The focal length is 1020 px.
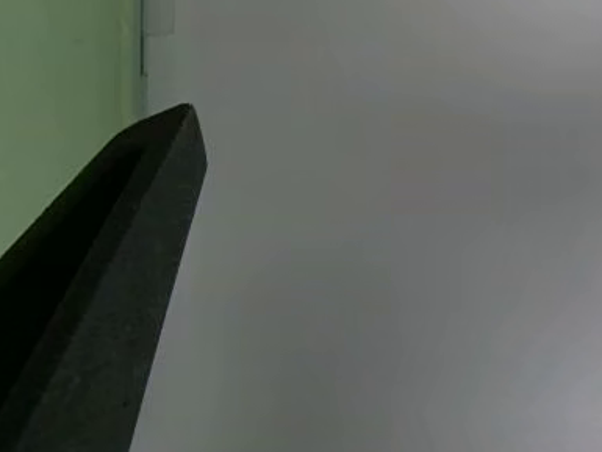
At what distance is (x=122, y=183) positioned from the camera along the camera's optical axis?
105 mm

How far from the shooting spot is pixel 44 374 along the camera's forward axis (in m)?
0.083

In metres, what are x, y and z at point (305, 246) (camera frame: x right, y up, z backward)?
(0.002, -0.005, -0.246)

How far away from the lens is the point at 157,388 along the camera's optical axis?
0.837 feet

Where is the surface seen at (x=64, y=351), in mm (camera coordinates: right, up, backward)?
(-18, -10, -85)

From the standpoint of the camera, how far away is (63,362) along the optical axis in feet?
0.279

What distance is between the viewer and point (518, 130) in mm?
233

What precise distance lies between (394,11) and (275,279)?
7.0cm

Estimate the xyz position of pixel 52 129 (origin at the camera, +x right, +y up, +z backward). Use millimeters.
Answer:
(-58, 24, -260)

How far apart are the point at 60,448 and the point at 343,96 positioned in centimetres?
16.8

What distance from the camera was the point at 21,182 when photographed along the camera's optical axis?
0.262 meters

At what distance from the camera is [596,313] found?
0.748ft

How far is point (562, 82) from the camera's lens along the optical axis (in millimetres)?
230

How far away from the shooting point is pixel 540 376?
23.1cm

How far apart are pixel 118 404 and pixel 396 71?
15.7 centimetres

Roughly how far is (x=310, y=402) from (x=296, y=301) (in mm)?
24

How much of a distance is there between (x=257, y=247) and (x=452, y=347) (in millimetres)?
52

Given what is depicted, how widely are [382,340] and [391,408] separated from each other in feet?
0.053
